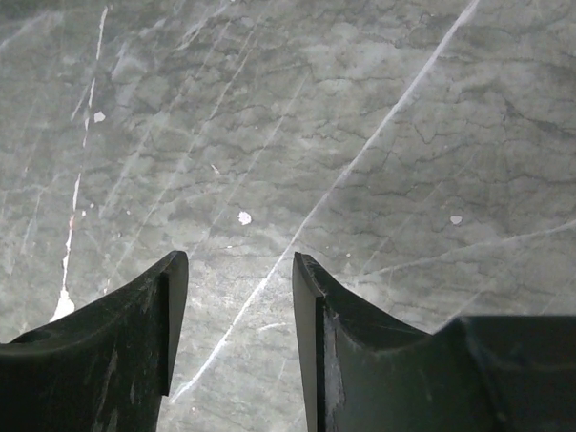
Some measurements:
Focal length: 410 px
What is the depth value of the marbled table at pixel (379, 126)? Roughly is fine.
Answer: 7 inches
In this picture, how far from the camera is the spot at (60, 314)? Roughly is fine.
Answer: 10 inches
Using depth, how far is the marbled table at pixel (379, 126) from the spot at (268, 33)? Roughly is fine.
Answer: 3 inches
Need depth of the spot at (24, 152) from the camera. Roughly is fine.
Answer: 10 inches
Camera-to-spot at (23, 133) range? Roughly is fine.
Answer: 10 inches
